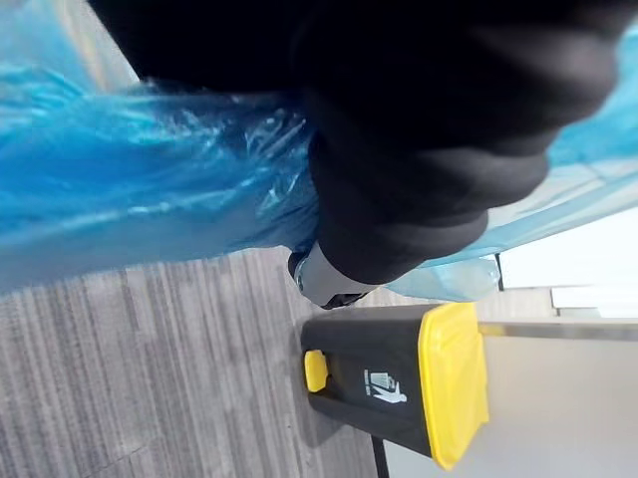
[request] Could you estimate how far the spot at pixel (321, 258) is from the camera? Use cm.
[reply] Approximately 11.0cm
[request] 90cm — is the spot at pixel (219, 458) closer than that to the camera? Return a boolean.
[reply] True
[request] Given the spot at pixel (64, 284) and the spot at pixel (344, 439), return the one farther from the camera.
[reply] The spot at pixel (344, 439)
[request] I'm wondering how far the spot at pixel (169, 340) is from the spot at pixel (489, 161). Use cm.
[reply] Approximately 71.6cm
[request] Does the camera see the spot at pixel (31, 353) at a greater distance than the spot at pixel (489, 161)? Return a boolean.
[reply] True
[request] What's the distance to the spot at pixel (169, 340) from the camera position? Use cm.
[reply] Approximately 64.0cm
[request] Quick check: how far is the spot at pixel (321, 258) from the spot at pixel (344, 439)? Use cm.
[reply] Approximately 110.4cm
